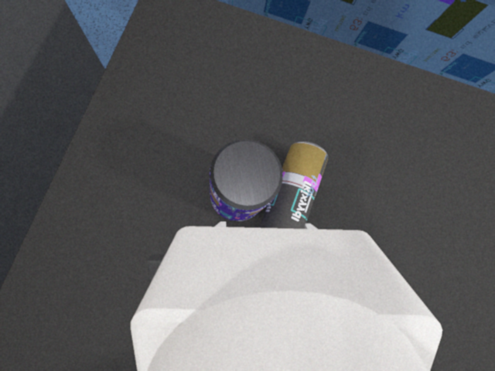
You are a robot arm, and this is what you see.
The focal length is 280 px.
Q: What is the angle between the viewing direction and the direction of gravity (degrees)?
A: 15°
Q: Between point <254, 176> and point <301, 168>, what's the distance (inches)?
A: 3.7 inches
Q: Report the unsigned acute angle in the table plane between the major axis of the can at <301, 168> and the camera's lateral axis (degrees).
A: 68°
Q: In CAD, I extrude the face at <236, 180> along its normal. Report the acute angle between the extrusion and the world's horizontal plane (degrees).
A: 90°
